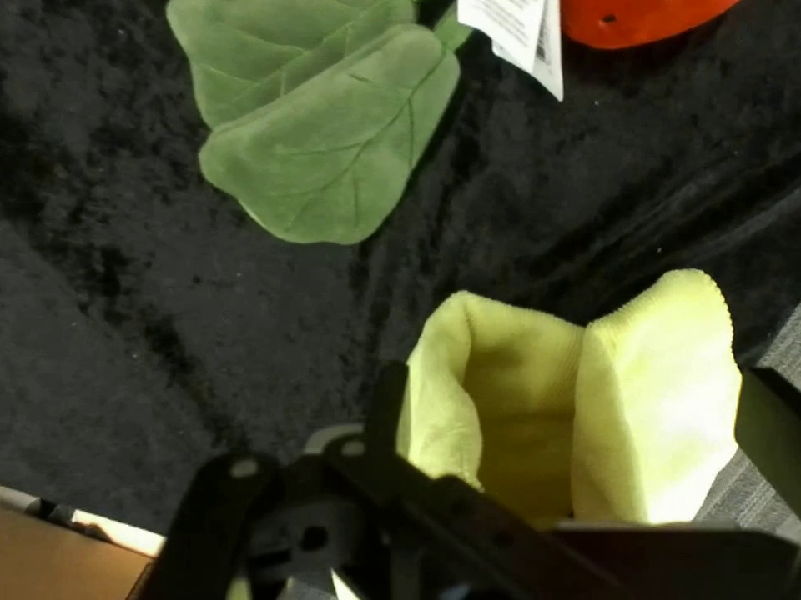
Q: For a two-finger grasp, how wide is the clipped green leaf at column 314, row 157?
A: 5.1 cm
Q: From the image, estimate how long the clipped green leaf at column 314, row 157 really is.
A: 7.6 cm
